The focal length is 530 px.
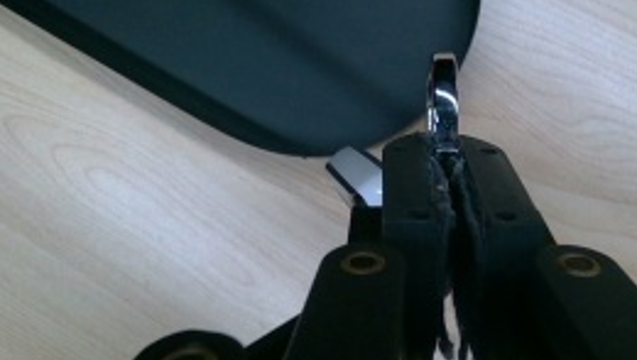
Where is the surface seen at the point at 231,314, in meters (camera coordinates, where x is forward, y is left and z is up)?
(0.278, 0.042, -0.067)

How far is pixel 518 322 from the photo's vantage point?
7.8 centimetres

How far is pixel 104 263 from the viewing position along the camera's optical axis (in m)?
0.289

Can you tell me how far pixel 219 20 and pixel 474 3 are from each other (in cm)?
12.7

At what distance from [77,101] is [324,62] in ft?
0.425

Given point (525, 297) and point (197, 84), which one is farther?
point (197, 84)

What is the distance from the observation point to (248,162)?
27.6 cm

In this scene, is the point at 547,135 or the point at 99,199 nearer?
the point at 547,135

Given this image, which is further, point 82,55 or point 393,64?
point 82,55

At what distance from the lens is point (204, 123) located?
259 millimetres

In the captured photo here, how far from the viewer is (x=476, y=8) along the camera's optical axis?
231 millimetres

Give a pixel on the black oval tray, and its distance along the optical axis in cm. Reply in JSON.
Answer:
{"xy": [62, 3], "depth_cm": 29.0}

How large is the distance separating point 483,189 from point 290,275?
0.196 meters

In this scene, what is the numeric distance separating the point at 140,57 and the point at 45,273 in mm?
120

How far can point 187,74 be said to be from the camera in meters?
0.279

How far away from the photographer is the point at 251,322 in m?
0.276

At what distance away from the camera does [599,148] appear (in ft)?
0.801

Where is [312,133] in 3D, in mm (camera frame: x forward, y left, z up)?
(268, 2, 23)
